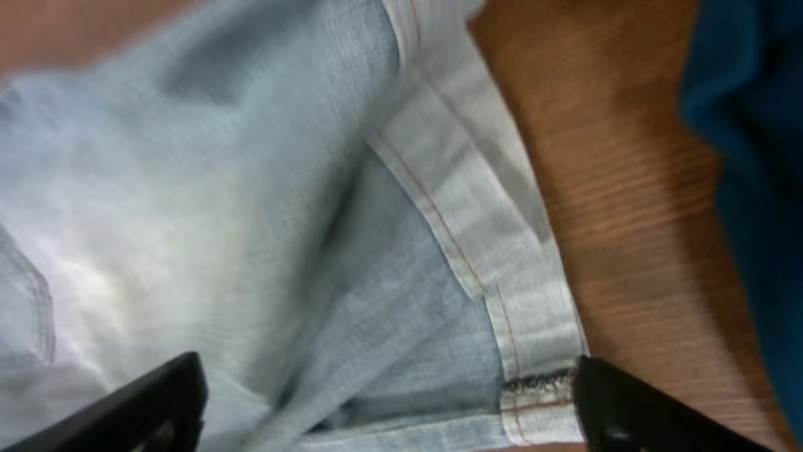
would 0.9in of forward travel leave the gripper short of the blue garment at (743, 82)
yes
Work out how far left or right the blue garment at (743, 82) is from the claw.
3.7in to the right
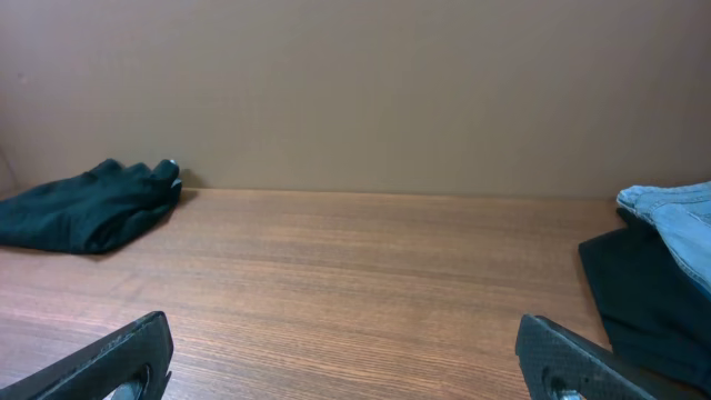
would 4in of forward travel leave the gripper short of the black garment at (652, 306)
yes
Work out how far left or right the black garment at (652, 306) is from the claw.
10.9in to the right
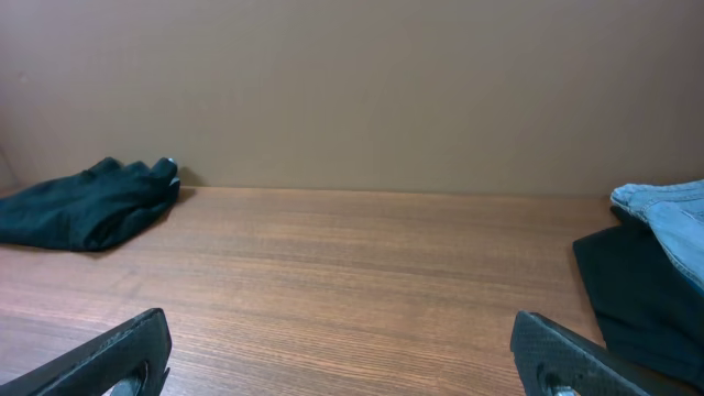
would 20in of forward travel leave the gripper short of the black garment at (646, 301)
no
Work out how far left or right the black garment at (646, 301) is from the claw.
10.9in to the right
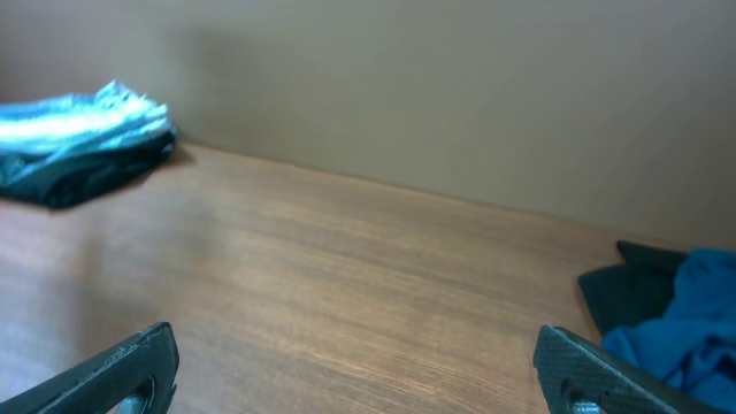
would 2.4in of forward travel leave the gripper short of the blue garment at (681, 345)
yes
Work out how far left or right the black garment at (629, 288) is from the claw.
11.6in to the right
